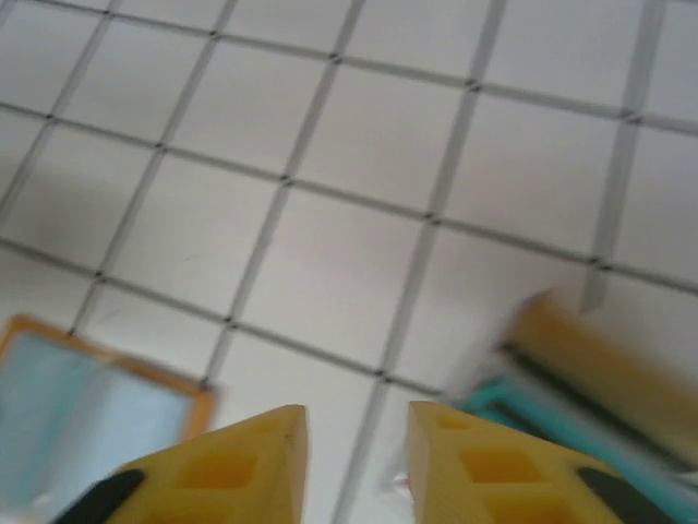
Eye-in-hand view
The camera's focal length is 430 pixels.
the spot at (x=145, y=357) z distance from camera (m)	0.27
the spot at (x=227, y=270) z distance from camera (m)	0.28
the spot at (x=567, y=365) z distance from camera (m)	0.18
the spot at (x=534, y=342) z distance from camera (m)	0.19
the spot at (x=205, y=26) z distance from camera (m)	0.33
